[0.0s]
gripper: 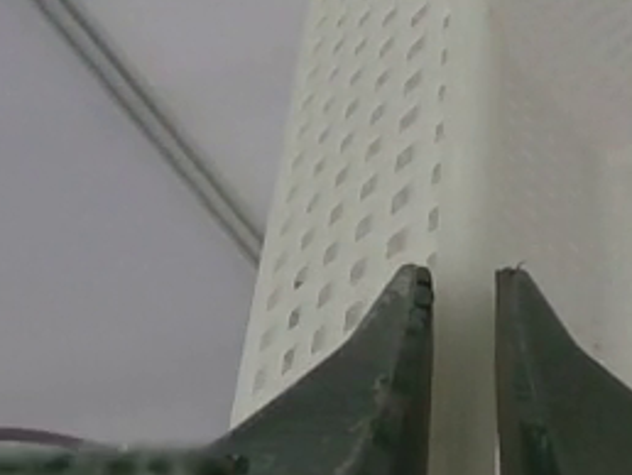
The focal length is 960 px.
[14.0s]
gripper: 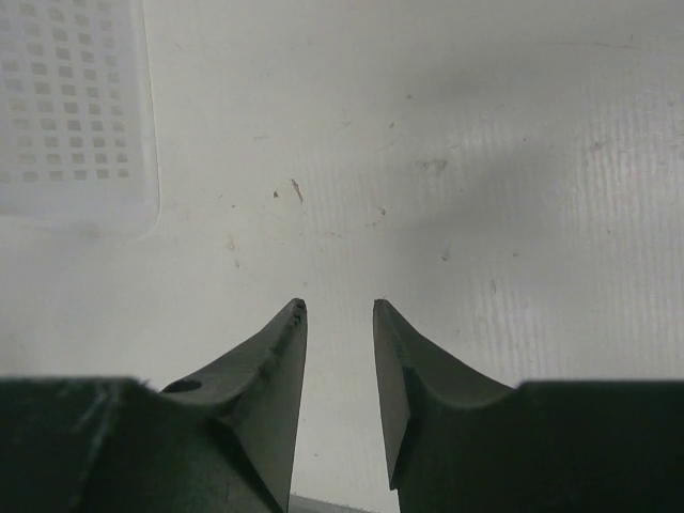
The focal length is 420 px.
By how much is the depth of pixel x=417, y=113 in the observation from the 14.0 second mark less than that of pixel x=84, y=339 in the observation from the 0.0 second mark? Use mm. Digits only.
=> 790
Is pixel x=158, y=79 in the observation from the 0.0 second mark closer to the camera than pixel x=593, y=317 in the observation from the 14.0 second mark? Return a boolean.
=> false
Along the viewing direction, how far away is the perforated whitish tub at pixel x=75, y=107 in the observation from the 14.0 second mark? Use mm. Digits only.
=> 320
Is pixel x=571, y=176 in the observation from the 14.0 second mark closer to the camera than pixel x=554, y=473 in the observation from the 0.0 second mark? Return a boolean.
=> false
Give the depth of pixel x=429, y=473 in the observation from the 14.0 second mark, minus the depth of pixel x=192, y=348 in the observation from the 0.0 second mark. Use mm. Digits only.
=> -1033
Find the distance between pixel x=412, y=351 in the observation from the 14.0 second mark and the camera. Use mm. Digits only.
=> 96
